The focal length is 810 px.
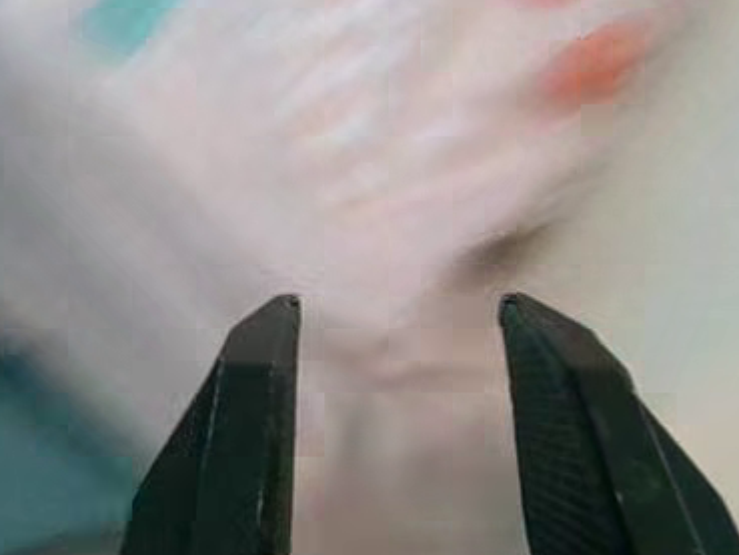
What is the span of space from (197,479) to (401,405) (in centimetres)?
14.0

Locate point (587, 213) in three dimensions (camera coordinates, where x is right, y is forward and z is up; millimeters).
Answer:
(67, 252, 20)

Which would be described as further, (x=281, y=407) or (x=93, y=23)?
(x=93, y=23)

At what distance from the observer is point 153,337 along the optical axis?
0.742ft

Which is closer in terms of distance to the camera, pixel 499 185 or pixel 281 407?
pixel 281 407

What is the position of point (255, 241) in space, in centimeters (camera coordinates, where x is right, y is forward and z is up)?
(-2.8, 19.9, 0.9)

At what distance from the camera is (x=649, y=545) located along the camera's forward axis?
0.235ft

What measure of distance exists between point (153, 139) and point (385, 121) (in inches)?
2.38

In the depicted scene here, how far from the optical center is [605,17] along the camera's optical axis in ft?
0.791

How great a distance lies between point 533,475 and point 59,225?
0.589ft

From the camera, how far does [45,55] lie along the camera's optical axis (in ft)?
0.737

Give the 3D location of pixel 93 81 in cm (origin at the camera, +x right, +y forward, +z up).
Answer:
(-7.6, 21.6, 5.4)

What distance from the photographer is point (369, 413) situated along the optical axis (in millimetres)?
211

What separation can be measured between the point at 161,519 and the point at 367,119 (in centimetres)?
14.3

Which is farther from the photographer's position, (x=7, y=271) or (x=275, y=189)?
(x=7, y=271)

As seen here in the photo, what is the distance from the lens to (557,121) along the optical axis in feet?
0.774

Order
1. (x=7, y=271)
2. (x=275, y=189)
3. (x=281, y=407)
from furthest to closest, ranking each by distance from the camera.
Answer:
(x=7, y=271) > (x=275, y=189) > (x=281, y=407)

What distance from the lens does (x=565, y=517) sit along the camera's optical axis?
8.6cm

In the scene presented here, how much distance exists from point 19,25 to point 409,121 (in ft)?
0.409

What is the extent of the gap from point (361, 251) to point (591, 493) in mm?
124

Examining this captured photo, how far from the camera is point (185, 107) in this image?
203 mm

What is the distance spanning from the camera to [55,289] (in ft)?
0.814

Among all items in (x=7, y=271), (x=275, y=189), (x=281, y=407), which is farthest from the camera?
(x=7, y=271)
